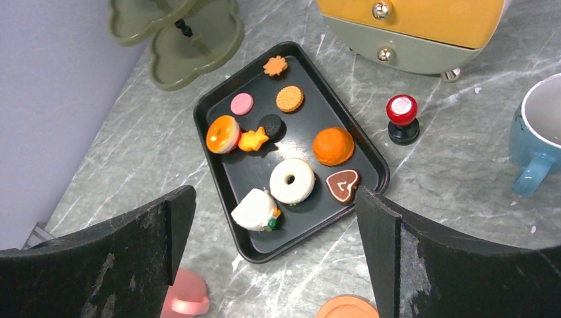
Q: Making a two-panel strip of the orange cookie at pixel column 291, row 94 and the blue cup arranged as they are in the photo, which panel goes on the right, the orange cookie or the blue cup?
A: The blue cup
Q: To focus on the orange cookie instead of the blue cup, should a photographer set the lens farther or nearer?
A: Farther
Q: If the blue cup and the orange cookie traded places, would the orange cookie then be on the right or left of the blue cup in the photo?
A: Right
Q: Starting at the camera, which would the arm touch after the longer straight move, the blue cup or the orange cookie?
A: The orange cookie
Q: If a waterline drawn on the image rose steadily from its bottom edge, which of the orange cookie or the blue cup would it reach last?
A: The orange cookie
